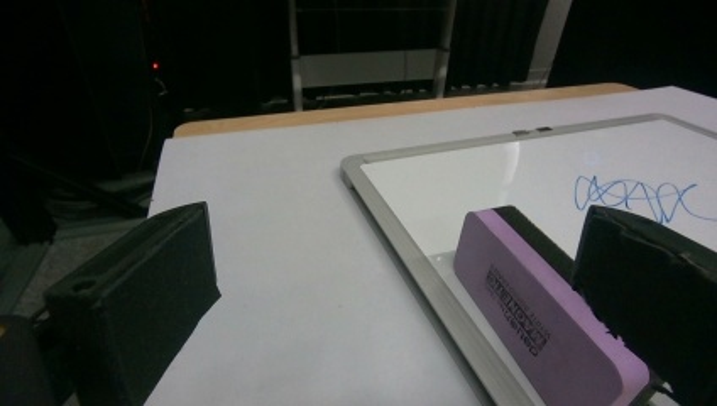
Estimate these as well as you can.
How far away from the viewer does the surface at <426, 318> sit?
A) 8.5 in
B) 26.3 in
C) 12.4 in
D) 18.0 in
A

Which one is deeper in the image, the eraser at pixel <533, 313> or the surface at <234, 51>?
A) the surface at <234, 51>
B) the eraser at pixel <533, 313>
A

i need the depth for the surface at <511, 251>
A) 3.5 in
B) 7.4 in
B

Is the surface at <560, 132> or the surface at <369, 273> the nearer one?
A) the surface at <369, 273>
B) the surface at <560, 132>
A

